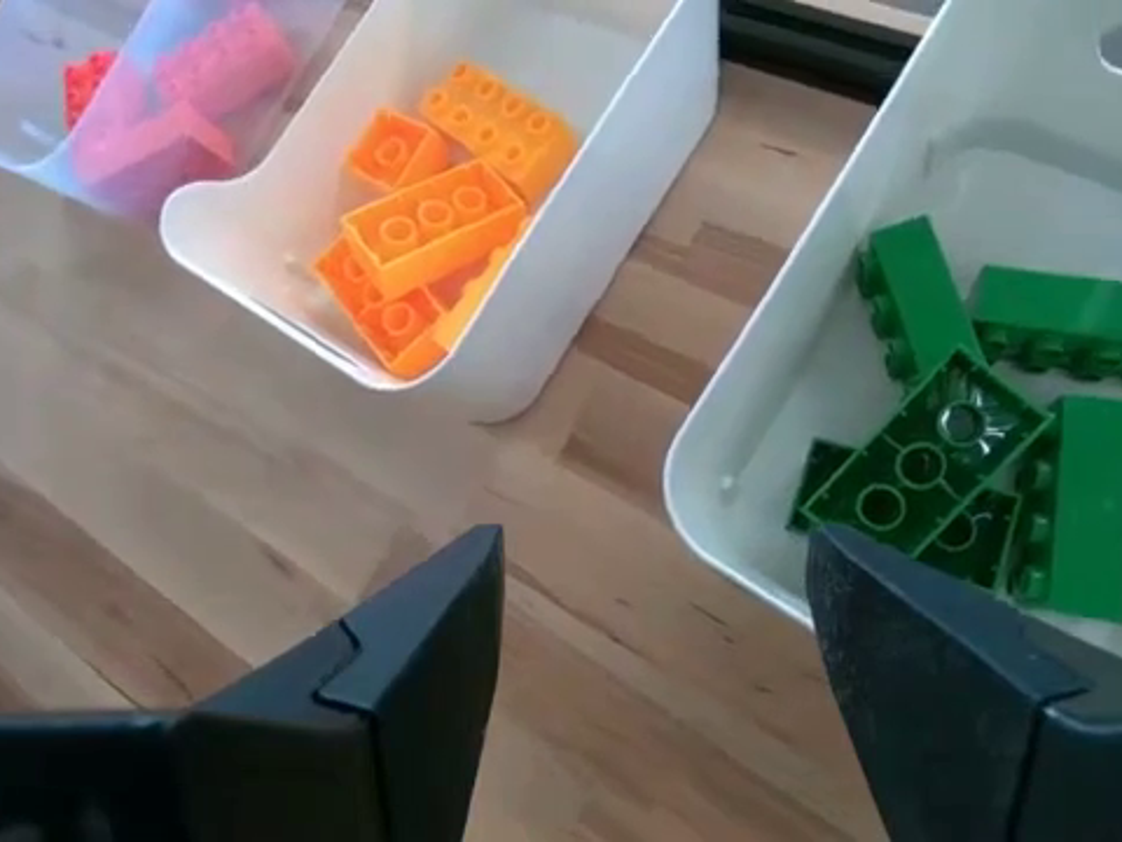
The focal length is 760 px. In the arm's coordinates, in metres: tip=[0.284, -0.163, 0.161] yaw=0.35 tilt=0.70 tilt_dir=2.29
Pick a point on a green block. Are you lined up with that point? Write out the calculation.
Green block: pixel (1099, 328)
Going straight down, the gripper lands at: (740, 593)
Gap right in the image: about 0.108 m
Gap up in the image: about 0.079 m
Image right, in the arm's axes = (cos(yaw), sin(yaw)) = (cos(0.35), sin(0.35)) = (0.939, 0.343)
Image up, in the arm's axes = (-sin(yaw), cos(yaw)) = (-0.343, 0.939)
Move = gap right * image right + gap up * image up = 0.108 * (0.939, 0.343) + 0.079 * (-0.343, 0.939) = (0.074, 0.111) m
New position = tip + move = (0.284, -0.163) + (0.074, 0.111) = (0.358, -0.052) m
Length of the move = sqrt(0.074^2 + 0.111^2) = 0.133 m
Lined up (within 0.02 m)? 0.133 >= 0.02, so no
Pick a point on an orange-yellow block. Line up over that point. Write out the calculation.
Orange-yellow block: pixel (496, 120)
Going straight down, the gripper lands at: (740, 593)
Gap right in the image: about -0.096 m
Gap up in the image: about 0.200 m
Image right, in the arm's axes = (cos(yaw), sin(yaw)) = (cos(0.35), sin(0.35)) = (0.939, 0.343)
Image up, in the arm's axes = (-sin(yaw), cos(yaw)) = (-0.343, 0.939)
Move = gap right * image right + gap up * image up = -0.096 * (0.939, 0.343) + 0.200 * (-0.343, 0.939) = (-0.159, 0.155) m
New position = tip + move = (0.284, -0.163) + (-0.159, 0.155) = (0.125, -0.008) m
Length of the move = sqrt((-0.159)^2 + 0.155^2) = 0.222 m
Lined up before moving (within 0.02 m)? 0.222 >= 0.02, so no
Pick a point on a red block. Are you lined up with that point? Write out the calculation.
Red block: pixel (232, 66)
Going straight down, the gripper lands at: (740, 593)
Gap right in the image: about -0.226 m
Gap up in the image: about 0.247 m
Image right, in the arm's axes = (cos(yaw), sin(yaw)) = (cos(0.35), sin(0.35)) = (0.939, 0.343)
Image up, in the arm's axes = (-sin(yaw), cos(yaw)) = (-0.343, 0.939)
Move = gap right * image right + gap up * image up = -0.226 * (0.939, 0.343) + 0.247 * (-0.343, 0.939) = (-0.297, 0.154) m
New position = tip + move = (0.284, -0.163) + (-0.297, 0.154) = (-0.013, -0.009) m
Length of the move = sqrt((-0.297)^2 + 0.154^2) = 0.335 m
Lined up (within 0.02 m)? 0.335 >= 0.02, so no
